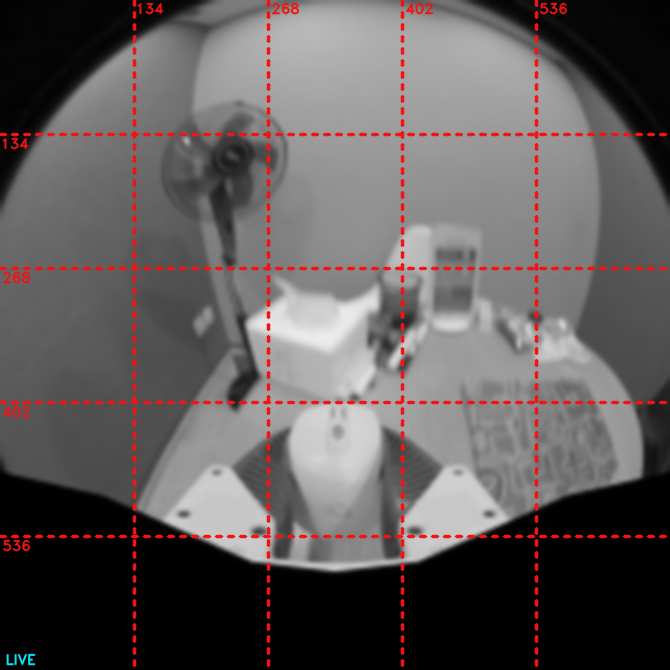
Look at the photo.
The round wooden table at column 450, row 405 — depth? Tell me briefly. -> Depth: 13.4 inches.
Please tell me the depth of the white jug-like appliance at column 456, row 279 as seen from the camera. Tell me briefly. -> Around 17.9 inches.
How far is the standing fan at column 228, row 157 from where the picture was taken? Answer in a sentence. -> The depth is 23.7 inches.
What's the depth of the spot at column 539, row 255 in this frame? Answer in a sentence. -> That's 41.5 inches.
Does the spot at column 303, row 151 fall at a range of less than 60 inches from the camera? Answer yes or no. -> yes
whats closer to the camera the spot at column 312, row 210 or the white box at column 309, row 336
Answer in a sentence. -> It looks like the white box at column 309, row 336 is nearer.
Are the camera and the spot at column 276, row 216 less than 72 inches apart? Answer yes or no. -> yes
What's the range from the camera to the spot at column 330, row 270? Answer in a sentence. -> I'd estimate 51.5 inches.
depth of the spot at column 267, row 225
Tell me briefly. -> About 47.8 inches.
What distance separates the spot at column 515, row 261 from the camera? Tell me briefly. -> 43.9 inches, roughly.
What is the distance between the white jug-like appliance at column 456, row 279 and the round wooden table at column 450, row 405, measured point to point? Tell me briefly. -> approx 9.6 inches
